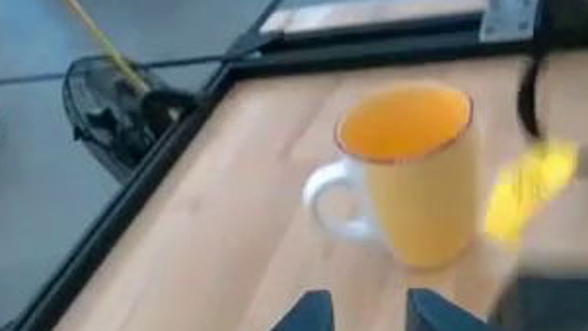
- Is pixel 108,16 nearer the camera than pixel 331,289, or is it the reverse?
- Of pixel 108,16 and pixel 331,289, nearest the camera position is pixel 331,289.
- For this image, determine the depth of pixel 224,2.
- The distance from the camera to pixel 224,2 is 3.77 m.
- Okay, how far behind pixel 16,211 does pixel 230,0 sit?
- The extra depth of pixel 230,0 over pixel 16,211 is 1.23 m.
- What is the depth value of pixel 199,49?
- Measured from the camera, pixel 199,49 is 3.30 m away.
- Next, the distance between pixel 224,2 and pixel 16,211.
- The direct distance between pixel 224,2 and pixel 16,211 works out to 1.82 m.
